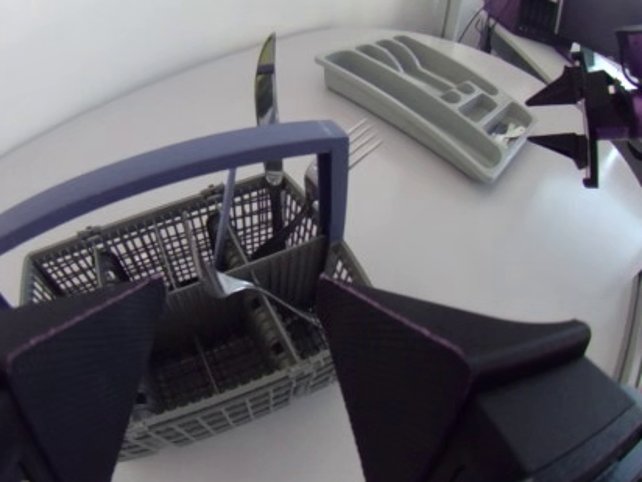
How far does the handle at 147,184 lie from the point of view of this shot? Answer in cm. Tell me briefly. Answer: 12.3 cm from the camera.
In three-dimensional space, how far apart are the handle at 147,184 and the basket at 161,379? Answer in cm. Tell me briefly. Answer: Around 21.3 cm, point to point.
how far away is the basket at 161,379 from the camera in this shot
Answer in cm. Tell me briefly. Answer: Around 26.6 cm.
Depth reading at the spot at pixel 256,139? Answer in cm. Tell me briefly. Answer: Somewhere near 14.5 cm.
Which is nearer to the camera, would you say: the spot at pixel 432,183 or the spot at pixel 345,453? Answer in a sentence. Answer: That's the spot at pixel 345,453.
